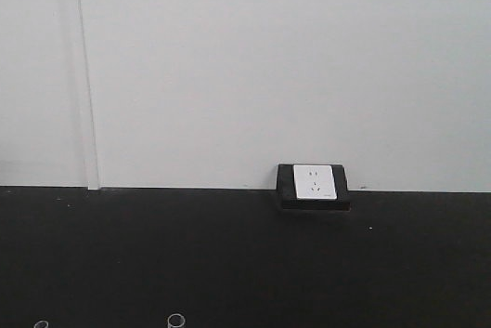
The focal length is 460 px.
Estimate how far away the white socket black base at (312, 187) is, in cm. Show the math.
Opposite edges: (312, 164), (312, 210)
Physical size ≈ 10.4 cm
Size in pixels = 210 − 164 = 46 px
Depth = focal length × physical size / size in pixels = 460 × 10.4 / 46 = 104.0 cm
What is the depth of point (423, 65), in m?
0.954
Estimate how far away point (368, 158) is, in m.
1.051
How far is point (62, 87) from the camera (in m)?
0.994
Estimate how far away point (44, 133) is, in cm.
104.3
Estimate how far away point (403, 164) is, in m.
1.052
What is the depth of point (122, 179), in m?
1.086
